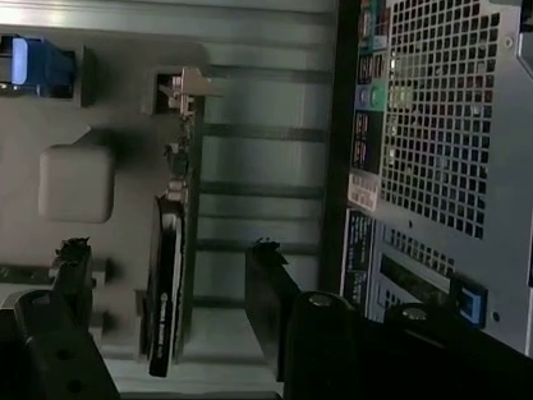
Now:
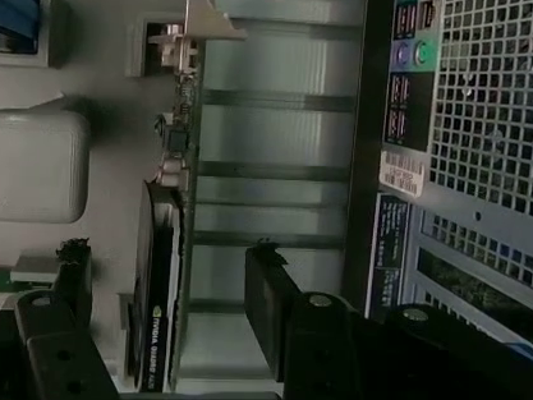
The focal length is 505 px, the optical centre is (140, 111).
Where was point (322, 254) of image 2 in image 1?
[302, 259]
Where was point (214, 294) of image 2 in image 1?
[215, 292]
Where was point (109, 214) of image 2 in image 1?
[127, 224]
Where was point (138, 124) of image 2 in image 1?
[151, 151]
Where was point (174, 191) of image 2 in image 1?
[178, 204]
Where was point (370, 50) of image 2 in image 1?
[338, 92]
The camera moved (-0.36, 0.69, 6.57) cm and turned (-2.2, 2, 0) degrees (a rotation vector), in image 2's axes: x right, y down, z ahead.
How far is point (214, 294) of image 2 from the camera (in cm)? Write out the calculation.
Match in image 1: (215, 292)
Lens distortion: small
With the camera's turn undone = (215, 292) rotated by (2.2, -2, 0) degrees = (196, 270)
Disparity in y = 270 - 294 = -24 px
Pixels from centre = 270 - 111 = 159 px
Depth = (focal length * move down - pixels from centre * move ahead) / disparity = (505 * 0.69 - 159 * 6.57) / (-24) = (348.45 - 1044.63) / (-24) = -696.18 / (-24) = 29.0 cm
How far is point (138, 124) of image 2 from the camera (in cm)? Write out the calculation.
Match in image 1: (151, 151)
Lens distortion: small
With the camera's turn undone = (151, 151) rotated by (2.2, -2, 0) degrees = (133, 132)
Disparity in y = 132 - 124 = 8 px, too small to triangulate
Depth by eye: about 27.2 cm
